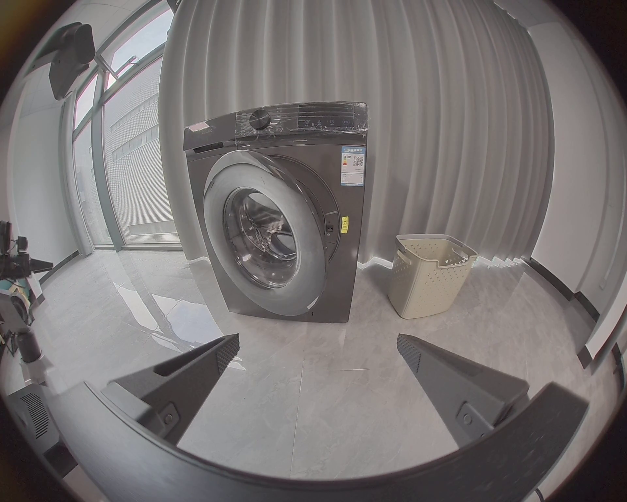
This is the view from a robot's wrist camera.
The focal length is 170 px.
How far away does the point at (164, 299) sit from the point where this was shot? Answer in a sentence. The camera's distance to the point at (164, 299) comes out to 0.83 meters.
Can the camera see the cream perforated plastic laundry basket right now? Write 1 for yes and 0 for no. 1
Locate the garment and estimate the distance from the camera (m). I can't tell, because I don't see any garment.
